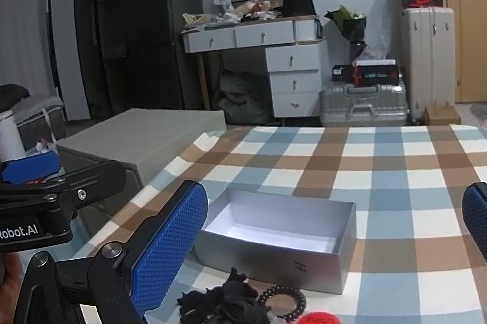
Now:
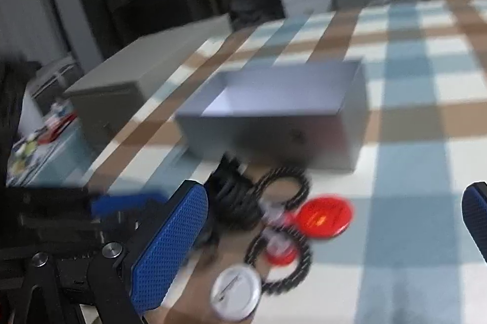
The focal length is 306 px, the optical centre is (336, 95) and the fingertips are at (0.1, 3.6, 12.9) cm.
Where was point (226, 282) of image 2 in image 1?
out of view
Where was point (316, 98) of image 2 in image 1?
[314, 233]
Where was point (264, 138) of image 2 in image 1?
[267, 261]
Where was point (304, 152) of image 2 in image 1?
[301, 276]
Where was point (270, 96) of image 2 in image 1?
[273, 223]
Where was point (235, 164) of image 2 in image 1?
[242, 278]
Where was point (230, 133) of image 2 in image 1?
[237, 251]
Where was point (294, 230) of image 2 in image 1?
out of view
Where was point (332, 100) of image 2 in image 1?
[329, 239]
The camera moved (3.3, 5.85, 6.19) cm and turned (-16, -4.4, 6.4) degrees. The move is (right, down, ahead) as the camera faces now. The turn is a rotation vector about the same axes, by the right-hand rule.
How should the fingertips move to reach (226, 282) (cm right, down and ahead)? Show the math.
Same point in image 1: out of view, so can't triangulate
Depth ≈ 17.7 cm
Right of the camera ≈ -7.9 cm
Down from the camera ≈ 13.3 cm
Offset = (right, down, depth) - fingertips = (-7.9, 13.3, 17.7) - (0.1, 3.6, 12.9) = (-8.0, 9.7, 4.8) cm
Between the fingers? no
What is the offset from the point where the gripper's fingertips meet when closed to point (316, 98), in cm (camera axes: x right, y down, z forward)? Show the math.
Same point in image 1: (314, 233)
Lens distortion: too large to triangulate
Depth ≈ 34.3 cm
Right of the camera = (x - centre x) * depth / focal length = (316 - 336) * 34.3 / 306 = -2.2 cm
Down from the camera = (y - centre y) * depth / focal length = (98 - 95) * 34.3 / 306 = 0.3 cm
Offset = (right, down, depth) - fingertips = (-2.2, 0.3, 34.3) - (0.1, 3.6, 12.9) = (-2.3, -3.3, 21.4) cm
Between the fingers? no
